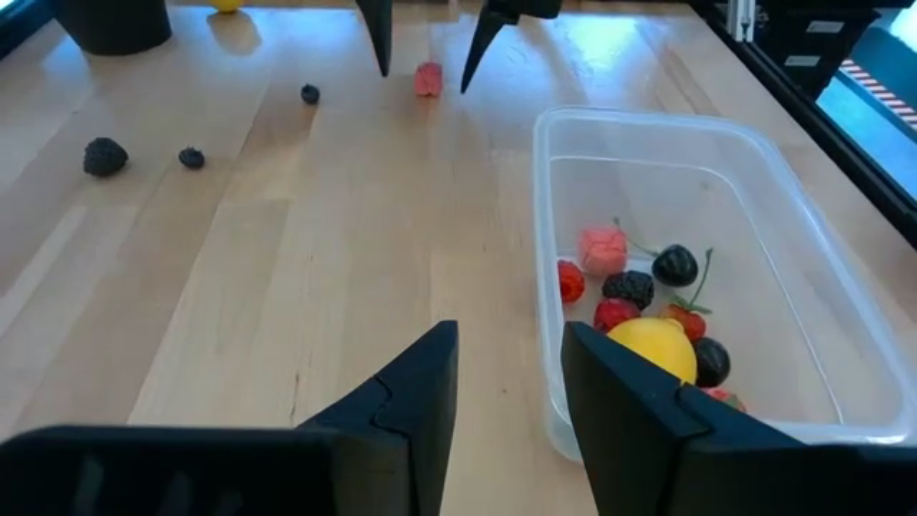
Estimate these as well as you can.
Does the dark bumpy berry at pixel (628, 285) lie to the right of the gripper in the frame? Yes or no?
Yes.
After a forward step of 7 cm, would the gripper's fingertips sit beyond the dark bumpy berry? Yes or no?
No.
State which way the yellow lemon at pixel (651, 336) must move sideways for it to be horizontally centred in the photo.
Left.
